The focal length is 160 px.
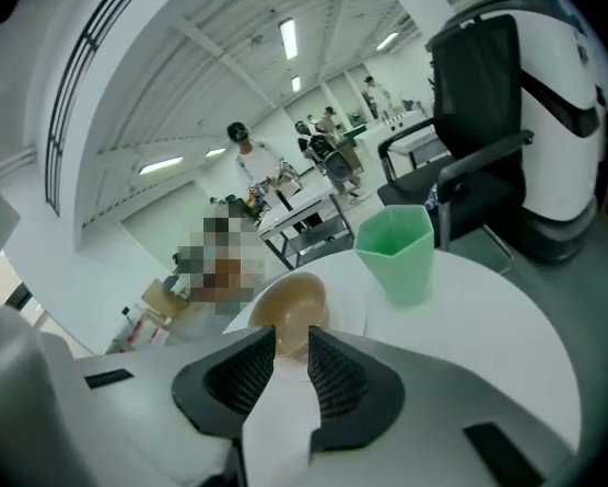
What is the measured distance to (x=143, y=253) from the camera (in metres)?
2.76

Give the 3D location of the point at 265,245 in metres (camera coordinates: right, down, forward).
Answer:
(-0.745, 0.043, 3.131)

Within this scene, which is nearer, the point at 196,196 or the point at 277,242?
the point at 277,242

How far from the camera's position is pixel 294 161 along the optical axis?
17.711 ft

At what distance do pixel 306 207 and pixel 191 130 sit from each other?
3625mm

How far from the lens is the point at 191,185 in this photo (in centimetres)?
483.8

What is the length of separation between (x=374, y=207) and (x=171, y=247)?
4.55m

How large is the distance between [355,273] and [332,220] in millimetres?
1313

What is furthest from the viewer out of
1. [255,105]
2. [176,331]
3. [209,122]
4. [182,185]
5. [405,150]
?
[182,185]

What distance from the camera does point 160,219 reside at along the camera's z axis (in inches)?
135.08

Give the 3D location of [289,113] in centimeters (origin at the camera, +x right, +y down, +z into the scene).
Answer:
(-40.6, -418.7, 454.1)

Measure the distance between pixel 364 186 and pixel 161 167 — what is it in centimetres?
448.1

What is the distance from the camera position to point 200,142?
3.38 m

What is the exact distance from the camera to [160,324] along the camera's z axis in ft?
7.04

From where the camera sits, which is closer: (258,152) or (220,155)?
(258,152)

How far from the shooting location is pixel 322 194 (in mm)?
1157

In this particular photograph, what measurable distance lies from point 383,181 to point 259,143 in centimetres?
187.9

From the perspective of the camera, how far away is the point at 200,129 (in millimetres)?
2996

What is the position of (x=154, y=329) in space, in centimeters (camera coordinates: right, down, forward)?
(-242.1, 142.9, 192.0)

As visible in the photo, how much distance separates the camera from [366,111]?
4.65 m

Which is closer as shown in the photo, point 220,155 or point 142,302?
point 142,302

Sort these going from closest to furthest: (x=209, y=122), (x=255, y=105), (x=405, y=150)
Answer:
1. (x=405, y=150)
2. (x=209, y=122)
3. (x=255, y=105)

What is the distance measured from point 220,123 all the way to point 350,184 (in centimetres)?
360.1
